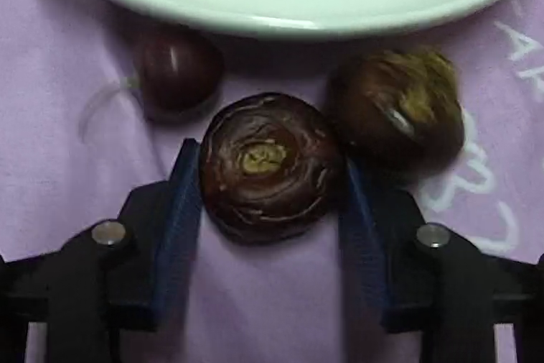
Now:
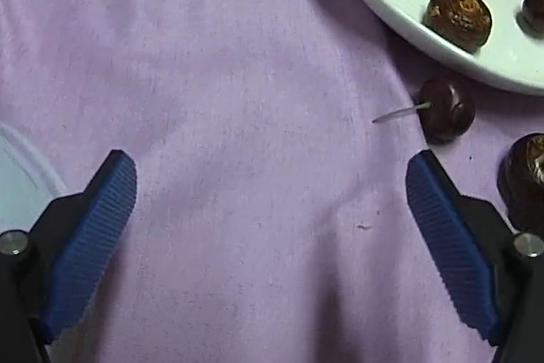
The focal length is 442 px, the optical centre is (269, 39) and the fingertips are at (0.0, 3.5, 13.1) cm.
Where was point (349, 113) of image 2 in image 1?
[47, 128]
